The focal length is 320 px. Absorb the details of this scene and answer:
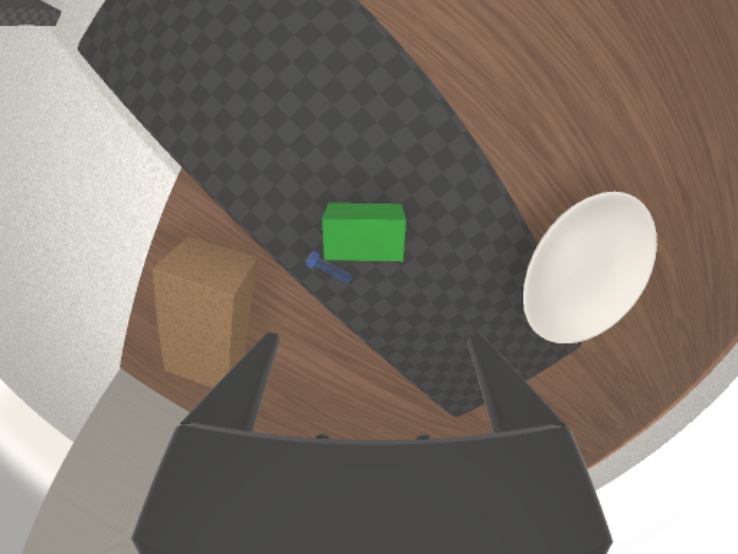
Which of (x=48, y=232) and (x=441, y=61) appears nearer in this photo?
(x=441, y=61)

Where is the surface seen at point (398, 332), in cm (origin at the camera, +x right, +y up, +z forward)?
(3.3, -6.2, 35.5)

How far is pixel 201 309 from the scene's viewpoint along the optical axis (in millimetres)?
256

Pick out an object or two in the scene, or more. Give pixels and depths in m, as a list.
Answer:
- block (363,232): 0.248 m
- bolt (327,266): 0.301 m
- bowl (590,267): 0.305 m
- box (203,309): 0.256 m

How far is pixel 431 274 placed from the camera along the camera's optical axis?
0.317 metres

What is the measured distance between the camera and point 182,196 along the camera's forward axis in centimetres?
27.5

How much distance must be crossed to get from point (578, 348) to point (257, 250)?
16.98 inches

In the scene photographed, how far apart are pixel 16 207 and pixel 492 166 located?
2128 mm

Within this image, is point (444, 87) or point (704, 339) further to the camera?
point (704, 339)

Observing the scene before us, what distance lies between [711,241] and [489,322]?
0.403m

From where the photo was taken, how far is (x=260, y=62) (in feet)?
0.705

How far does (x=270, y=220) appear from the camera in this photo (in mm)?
288

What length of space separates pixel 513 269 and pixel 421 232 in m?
0.109

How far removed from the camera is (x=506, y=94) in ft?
0.745

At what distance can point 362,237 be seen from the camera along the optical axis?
0.250m

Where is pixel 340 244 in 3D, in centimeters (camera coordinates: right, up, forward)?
(-2.2, 2.6, 25.3)

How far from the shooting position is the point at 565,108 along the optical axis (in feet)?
0.748

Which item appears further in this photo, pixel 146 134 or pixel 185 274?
pixel 146 134
